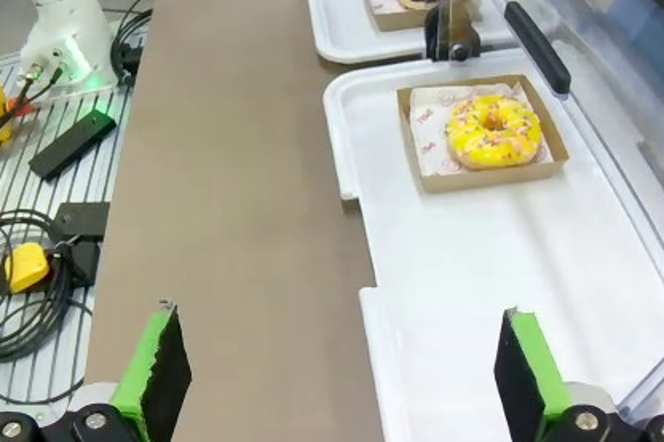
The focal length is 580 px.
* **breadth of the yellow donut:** 9.3 cm
